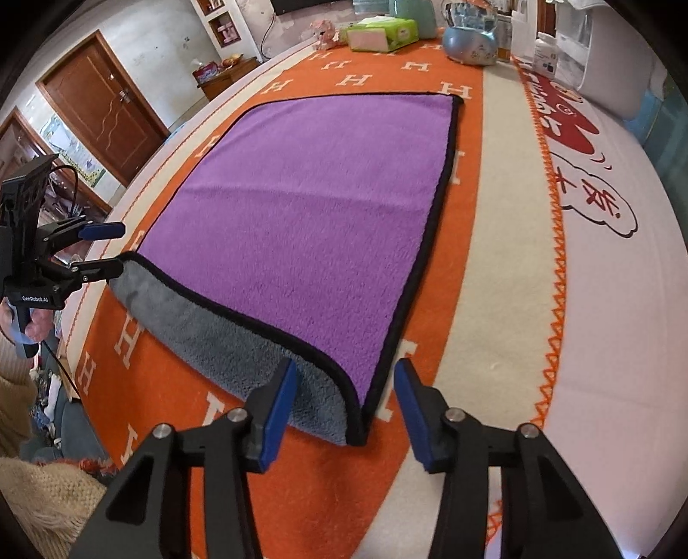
The z-distance from the camera to point (171, 158) is 32.2 cm.
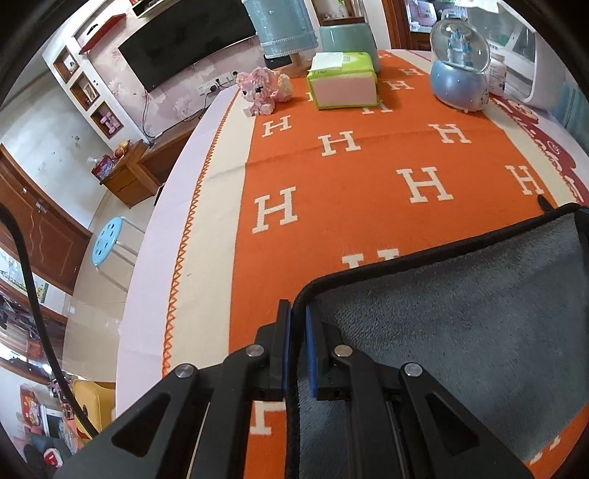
The z-distance from the camera to point (339, 363) is 7.1 cm.
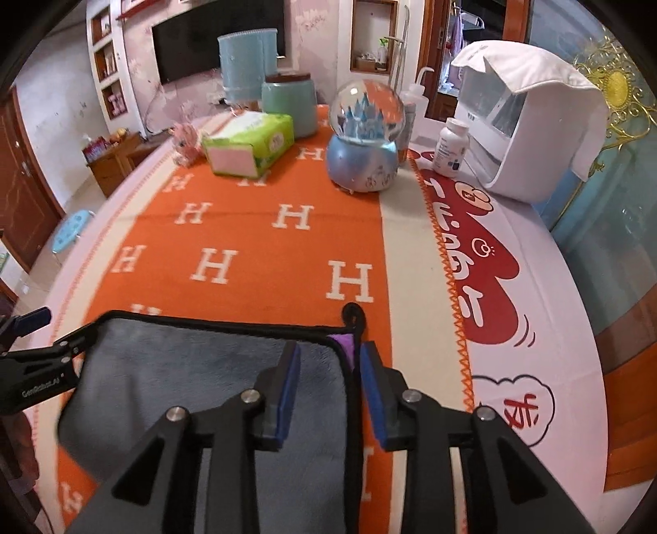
The z-distance from the camera to point (182, 111) is 152.4 cm.
